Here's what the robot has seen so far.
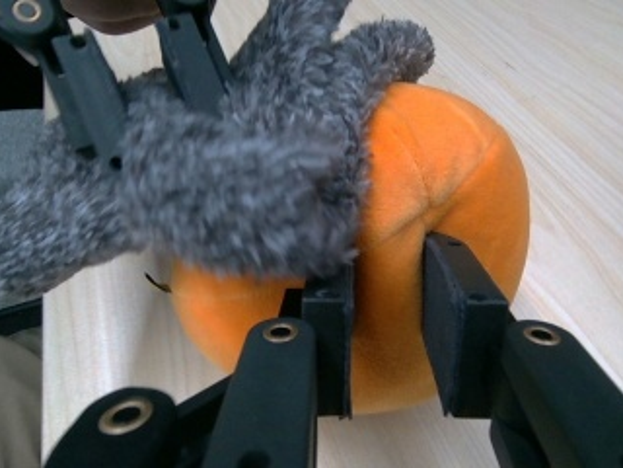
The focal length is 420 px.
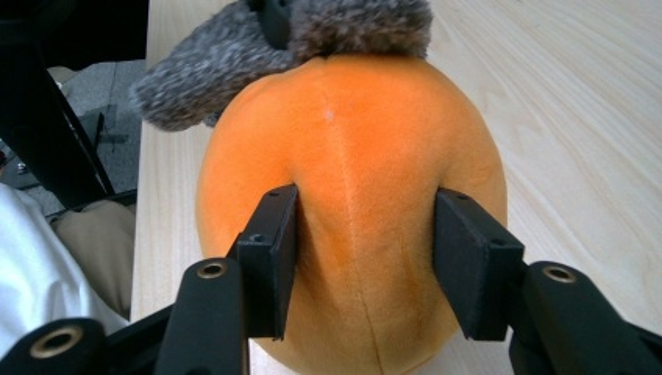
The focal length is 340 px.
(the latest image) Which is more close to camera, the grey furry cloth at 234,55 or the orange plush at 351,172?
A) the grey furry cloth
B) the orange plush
B) the orange plush
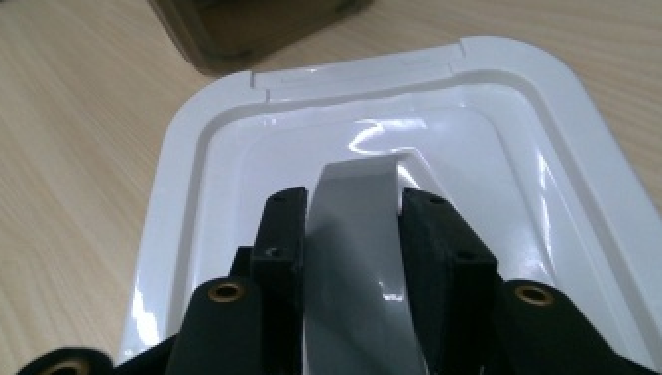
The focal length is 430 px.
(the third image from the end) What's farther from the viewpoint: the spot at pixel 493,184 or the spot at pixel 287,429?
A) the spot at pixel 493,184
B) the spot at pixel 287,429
A) the spot at pixel 493,184
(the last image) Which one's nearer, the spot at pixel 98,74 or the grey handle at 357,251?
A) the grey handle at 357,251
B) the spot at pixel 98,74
A) the grey handle at 357,251
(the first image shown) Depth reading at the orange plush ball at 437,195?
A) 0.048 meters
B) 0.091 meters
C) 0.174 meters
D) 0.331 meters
B) 0.091 meters
